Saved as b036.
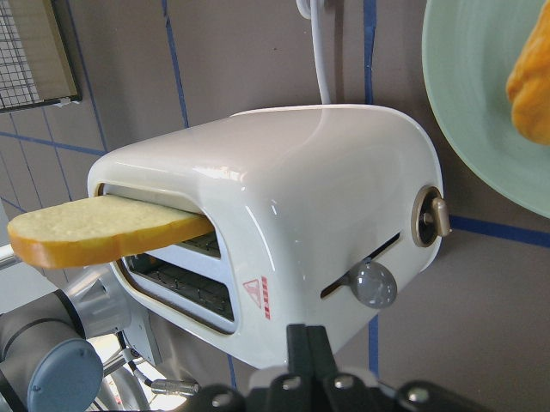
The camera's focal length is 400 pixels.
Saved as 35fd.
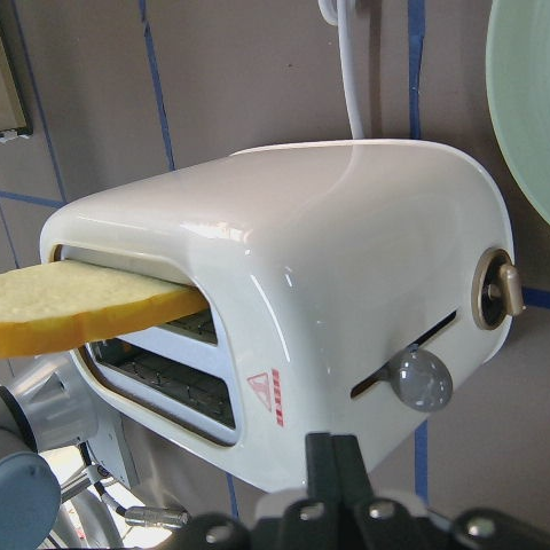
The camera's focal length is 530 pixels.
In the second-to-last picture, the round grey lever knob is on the right.
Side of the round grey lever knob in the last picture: right.
